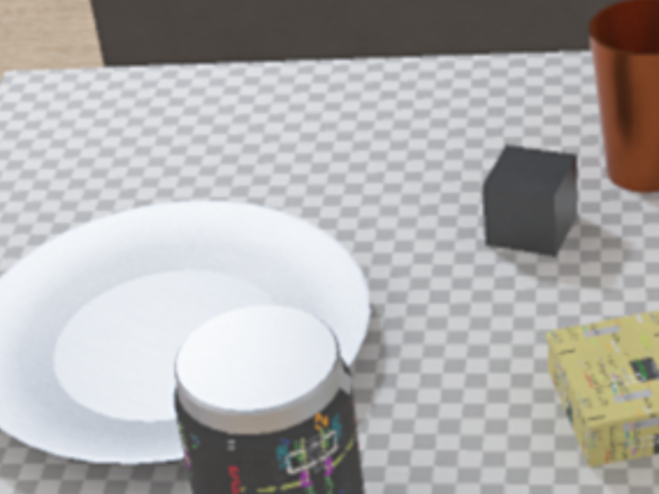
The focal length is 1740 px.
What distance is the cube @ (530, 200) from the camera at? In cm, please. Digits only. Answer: 101.6
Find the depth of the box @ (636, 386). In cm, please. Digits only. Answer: 89.1
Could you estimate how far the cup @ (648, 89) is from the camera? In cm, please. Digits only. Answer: 102.3
